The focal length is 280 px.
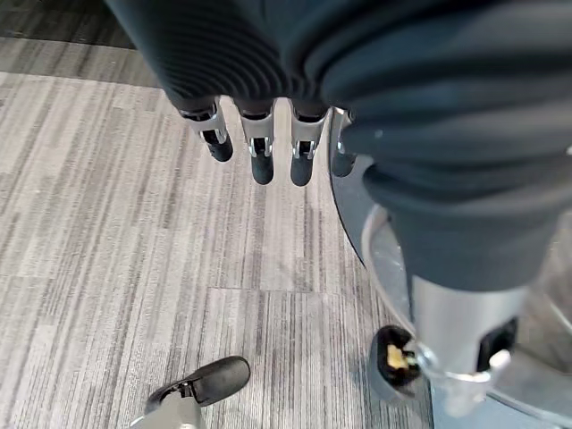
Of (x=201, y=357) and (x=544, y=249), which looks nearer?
(x=544, y=249)

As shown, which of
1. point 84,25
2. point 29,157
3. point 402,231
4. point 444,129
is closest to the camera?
point 444,129

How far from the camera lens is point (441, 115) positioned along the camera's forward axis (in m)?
0.043

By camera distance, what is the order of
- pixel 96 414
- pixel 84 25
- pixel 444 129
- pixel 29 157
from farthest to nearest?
1. pixel 84 25
2. pixel 29 157
3. pixel 96 414
4. pixel 444 129

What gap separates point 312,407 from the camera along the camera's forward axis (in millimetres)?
518

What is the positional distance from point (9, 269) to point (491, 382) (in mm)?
739

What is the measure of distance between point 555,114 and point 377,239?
0.204 meters

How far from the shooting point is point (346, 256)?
2.056 feet

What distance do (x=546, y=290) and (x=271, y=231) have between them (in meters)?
0.479

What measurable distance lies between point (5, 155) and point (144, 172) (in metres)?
0.298

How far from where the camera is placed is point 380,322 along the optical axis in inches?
22.90

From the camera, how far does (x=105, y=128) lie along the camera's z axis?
2.168 feet

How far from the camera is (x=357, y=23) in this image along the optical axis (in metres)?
0.043

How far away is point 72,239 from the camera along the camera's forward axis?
557 millimetres

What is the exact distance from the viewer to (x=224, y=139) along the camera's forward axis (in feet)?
0.533

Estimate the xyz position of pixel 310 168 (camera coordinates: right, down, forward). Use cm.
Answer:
(1.3, -4.2, 18.8)

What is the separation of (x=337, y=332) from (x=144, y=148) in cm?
60.1

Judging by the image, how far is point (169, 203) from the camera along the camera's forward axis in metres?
0.616

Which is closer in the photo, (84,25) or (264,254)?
(264,254)

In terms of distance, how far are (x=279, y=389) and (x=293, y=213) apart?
362mm

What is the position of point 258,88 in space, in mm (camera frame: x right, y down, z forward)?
(-9, -40, 78)

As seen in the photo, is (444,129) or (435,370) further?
(435,370)

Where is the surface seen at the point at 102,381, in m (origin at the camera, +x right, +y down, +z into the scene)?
(-0.331, 0.264, 0.486)
